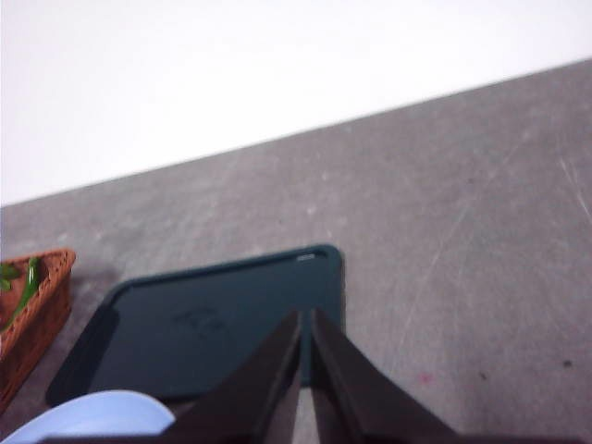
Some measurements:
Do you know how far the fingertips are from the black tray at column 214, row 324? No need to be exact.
0.29 meters.
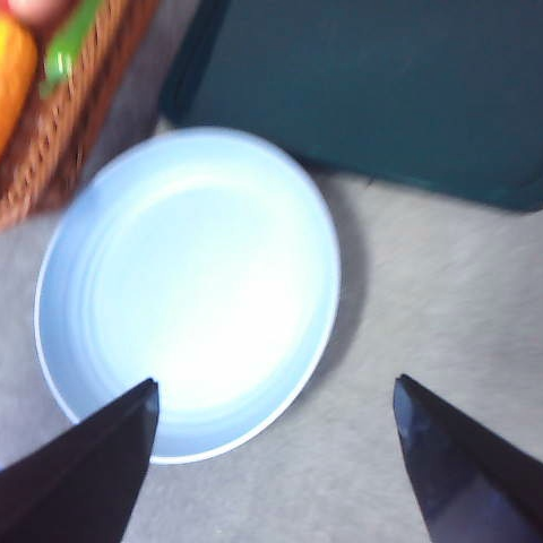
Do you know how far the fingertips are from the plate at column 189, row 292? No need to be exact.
0.21 meters.
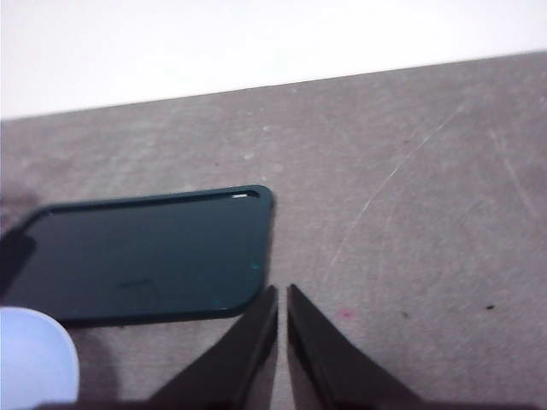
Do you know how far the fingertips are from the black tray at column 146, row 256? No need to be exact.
0.24 meters.
